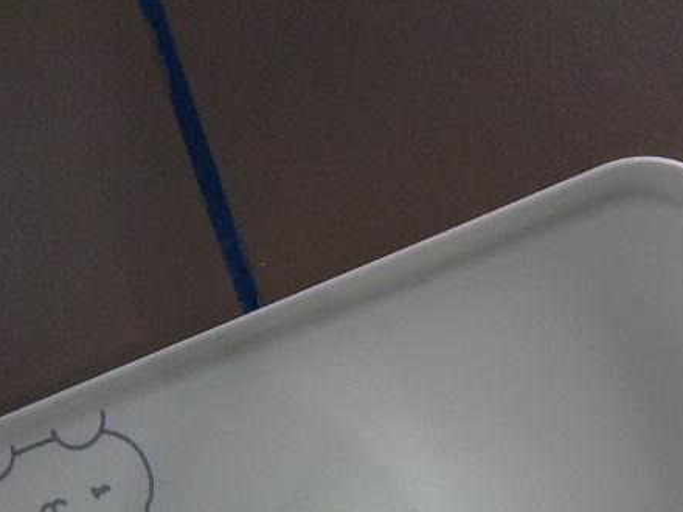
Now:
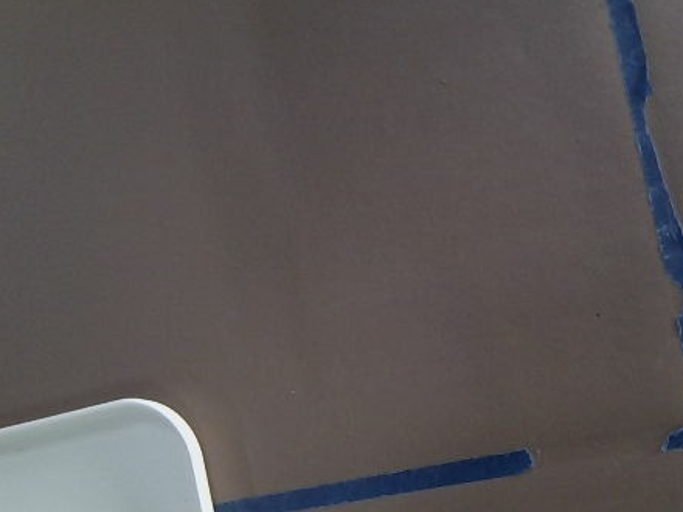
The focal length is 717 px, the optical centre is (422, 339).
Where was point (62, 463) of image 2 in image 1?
[501, 281]
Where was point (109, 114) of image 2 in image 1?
out of view
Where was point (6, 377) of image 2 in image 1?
[396, 186]
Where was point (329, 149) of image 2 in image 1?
out of view
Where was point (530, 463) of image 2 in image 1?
out of view
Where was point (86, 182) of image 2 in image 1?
out of view
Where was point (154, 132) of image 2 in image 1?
out of view
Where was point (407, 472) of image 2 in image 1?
out of view
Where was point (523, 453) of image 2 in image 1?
out of view
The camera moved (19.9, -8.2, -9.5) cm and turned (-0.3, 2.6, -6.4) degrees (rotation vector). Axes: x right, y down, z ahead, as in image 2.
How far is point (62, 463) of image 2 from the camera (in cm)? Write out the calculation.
In image 1: (501, 281)
Lens distortion: small
With the camera's turn undone = (501, 281) rotated by (0.3, -2.6, 6.4) degrees = (474, 285)
Shift in x = 474 − 62 = 412 px
Pixels from centre = 474 − 422 = 52 px
Depth = (focal length × move right − pixels from centre × move ahead) ÷ shift = (717 × 19.9 − 52 × (-9.5)) ÷ 412 = (14268.3 − (-494)) ÷ 412 = 14762.3 ÷ 412 = 35.8 cm
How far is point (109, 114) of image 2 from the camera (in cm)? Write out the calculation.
In image 1: out of view, so can't triangulate
Estimated depth ≈ 35.2 cm
